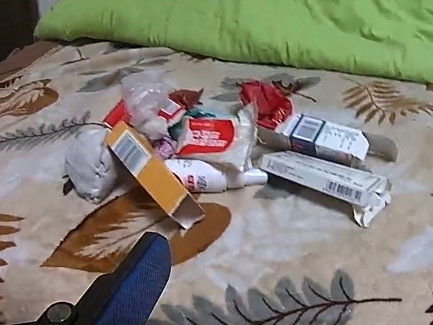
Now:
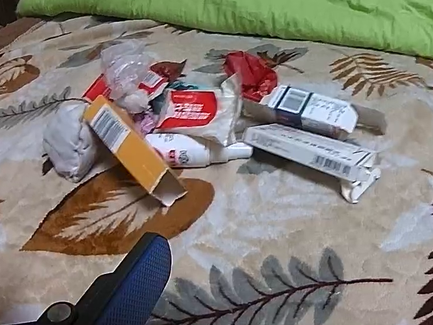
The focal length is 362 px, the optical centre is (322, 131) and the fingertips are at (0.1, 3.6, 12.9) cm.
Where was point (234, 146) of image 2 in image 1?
[250, 172]
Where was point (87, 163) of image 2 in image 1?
[107, 185]
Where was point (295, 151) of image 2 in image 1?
[308, 178]
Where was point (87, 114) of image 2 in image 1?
[108, 139]
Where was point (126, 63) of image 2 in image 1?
[145, 91]
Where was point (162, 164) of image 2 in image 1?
[181, 188]
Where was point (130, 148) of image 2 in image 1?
[151, 173]
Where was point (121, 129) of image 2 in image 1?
[142, 154]
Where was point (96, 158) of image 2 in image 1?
[116, 181]
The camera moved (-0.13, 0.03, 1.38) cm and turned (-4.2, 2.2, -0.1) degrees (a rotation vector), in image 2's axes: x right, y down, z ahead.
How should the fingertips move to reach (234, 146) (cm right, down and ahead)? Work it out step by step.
Match in image 1: (250, 172)
Lens distortion: small
Without the rotation = (250, 172) rotated by (4.2, -2.2, 0.1) degrees = (236, 145)
Shift in x = 236 − 234 = 2 px, too small to triangulate
Depth ≈ 32.1 cm
Right of the camera ≈ -8.0 cm
Down from the camera ≈ 1.3 cm
From the fingertips = (right, down, depth) − fingertips = (-8.0, 1.3, 32.1) − (0.1, 3.6, 12.9) = (-8.1, -2.3, 19.2) cm
Would closing now pinch that exact spot? no
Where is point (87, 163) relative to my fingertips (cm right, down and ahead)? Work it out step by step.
Match in image 1: (107, 185)
Lens distortion: too large to triangulate
Depth ≈ 26.6 cm
Right of the camera ≈ -20.5 cm
Down from the camera ≈ 2.8 cm
From the fingertips = (right, down, depth) − fingertips = (-20.5, 2.8, 26.6) − (0.1, 3.6, 12.9) = (-20.6, -0.8, 13.7) cm
Would closing now pinch that exact spot? no
